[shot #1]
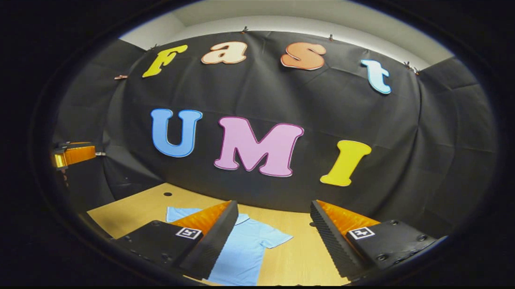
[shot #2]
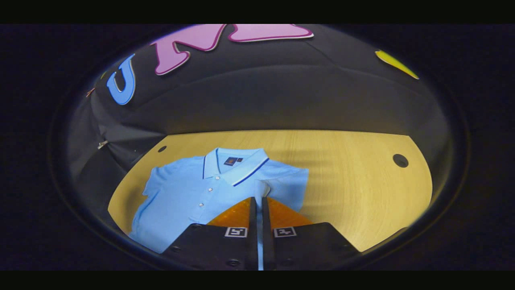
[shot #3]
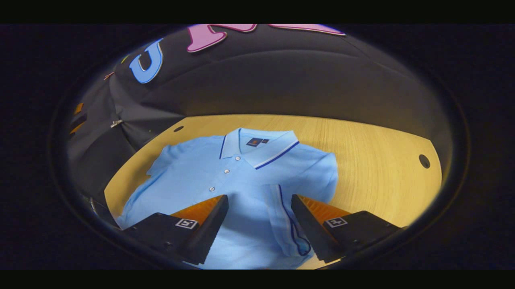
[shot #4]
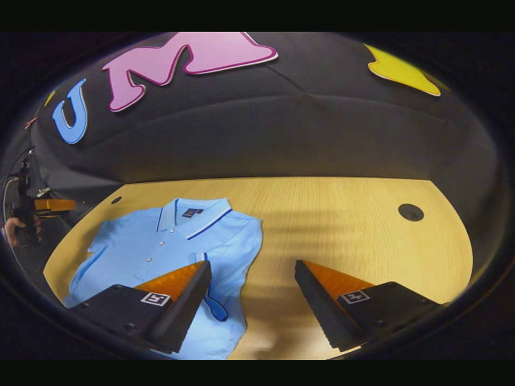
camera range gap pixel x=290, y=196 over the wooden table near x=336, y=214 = 73 mm
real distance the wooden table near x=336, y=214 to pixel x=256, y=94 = 275 mm
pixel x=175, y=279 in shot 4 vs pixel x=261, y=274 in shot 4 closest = pixel x=175, y=279 in shot 4
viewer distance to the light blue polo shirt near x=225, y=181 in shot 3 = 227 mm
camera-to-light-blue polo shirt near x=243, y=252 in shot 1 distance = 448 mm
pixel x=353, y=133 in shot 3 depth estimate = 253 mm
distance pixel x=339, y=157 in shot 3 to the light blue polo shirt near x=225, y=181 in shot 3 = 227 mm
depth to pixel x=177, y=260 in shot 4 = 244 mm
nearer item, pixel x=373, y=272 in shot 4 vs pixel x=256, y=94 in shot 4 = pixel x=373, y=272 in shot 4
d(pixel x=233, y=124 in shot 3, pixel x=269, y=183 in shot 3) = 286 mm
